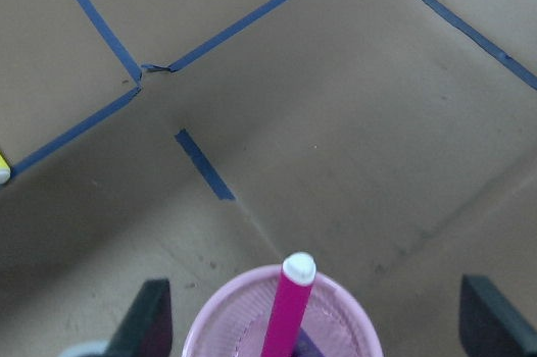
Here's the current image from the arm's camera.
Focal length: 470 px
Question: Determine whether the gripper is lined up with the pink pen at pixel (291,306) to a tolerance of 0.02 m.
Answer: No

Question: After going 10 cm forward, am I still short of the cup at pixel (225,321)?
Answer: No

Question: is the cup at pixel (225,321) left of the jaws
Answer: Yes

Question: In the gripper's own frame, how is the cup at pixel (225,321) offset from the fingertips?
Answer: Left: 1.5 in, down: 1.9 in, forward: 2.7 in

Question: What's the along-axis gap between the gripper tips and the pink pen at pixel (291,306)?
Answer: 1.9 in

